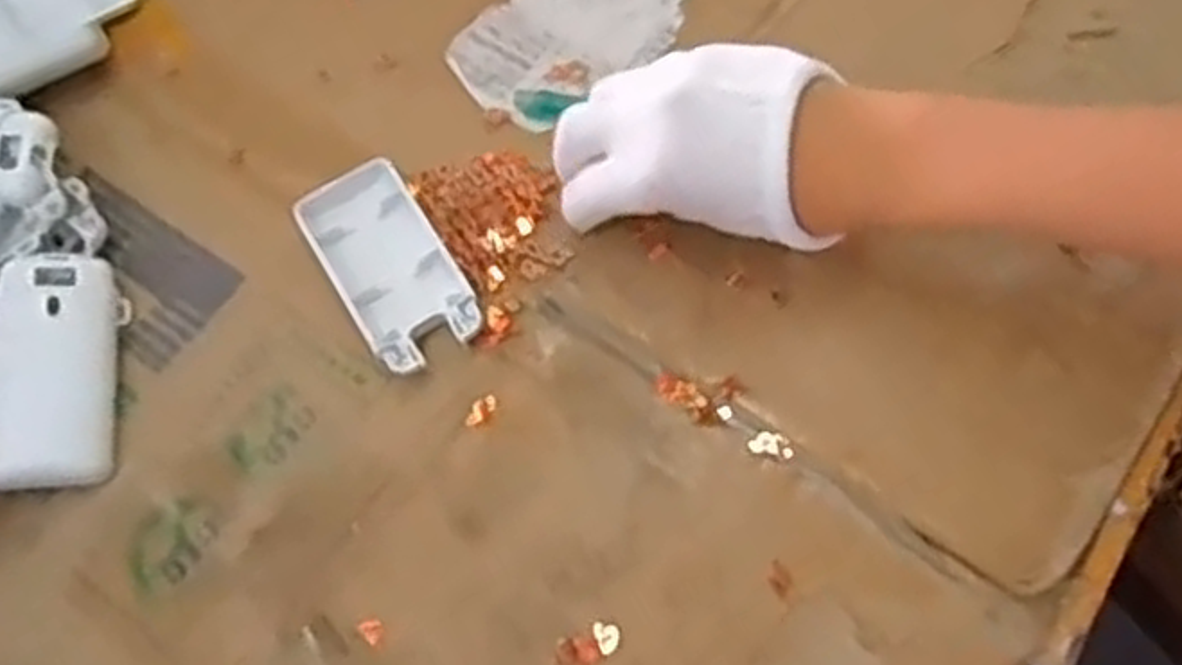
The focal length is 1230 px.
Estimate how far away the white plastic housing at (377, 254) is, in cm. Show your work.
Endpoints: (315, 189), (426, 367)
Actual size ≈ 8.7 cm
Size in pixels = sqrt((426 - 315)^2 + (367 - 189)^2) = 210 px
Depth = focal length * actual size / size in pixels = 1230 * 8.7 / 210 = 51.0 cm
